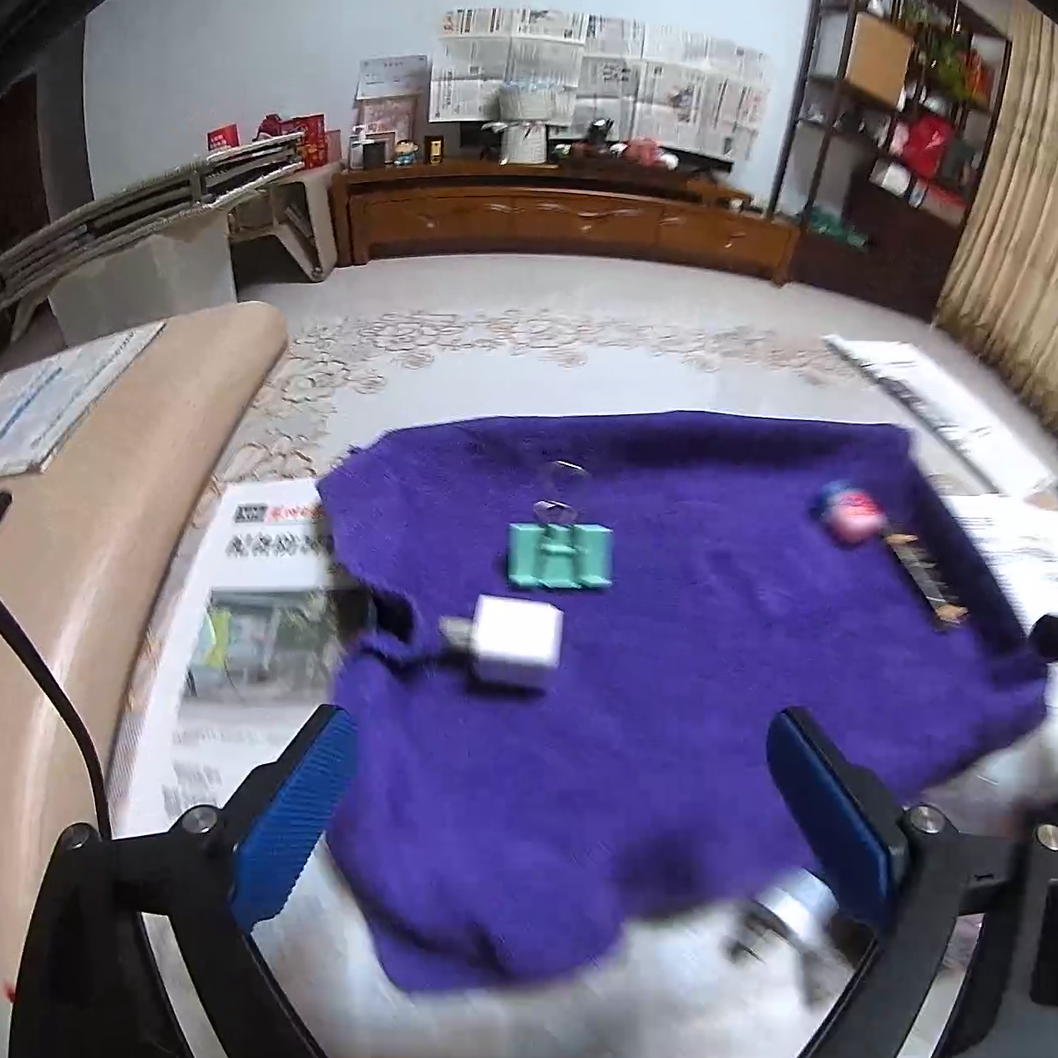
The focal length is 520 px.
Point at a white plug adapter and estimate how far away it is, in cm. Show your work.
Position in the image: (515, 640)
Opposite edges: (443, 633), (559, 649)
Size in pixels = √((559 − 443)² + (649 − 633)²) = 117 px
Real size ≈ 4.3 cm
Depth = focal length × real size ÷ size in pixels = 520 × 4.3 ÷ 117 = 19.1 cm
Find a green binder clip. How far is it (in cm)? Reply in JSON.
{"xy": [561, 555], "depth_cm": 22.1}
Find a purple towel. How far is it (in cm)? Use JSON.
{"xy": [655, 655], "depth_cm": 20.8}
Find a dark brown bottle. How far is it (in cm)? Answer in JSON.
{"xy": [924, 580], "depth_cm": 24.0}
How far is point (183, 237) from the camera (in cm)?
73.8
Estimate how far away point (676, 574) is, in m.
0.236
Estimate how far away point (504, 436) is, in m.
0.246
